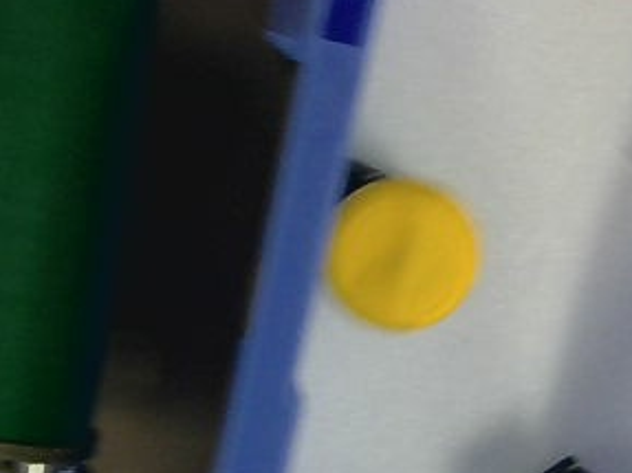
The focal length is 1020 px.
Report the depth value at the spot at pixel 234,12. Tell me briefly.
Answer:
The depth is 34.6 centimeters.
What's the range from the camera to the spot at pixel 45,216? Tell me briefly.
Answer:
The camera is 28.4 centimeters from the spot at pixel 45,216.
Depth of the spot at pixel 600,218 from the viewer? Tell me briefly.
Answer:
I'd say 35.0 centimeters.
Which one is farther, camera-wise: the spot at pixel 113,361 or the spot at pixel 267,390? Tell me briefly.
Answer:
My answer is the spot at pixel 113,361.
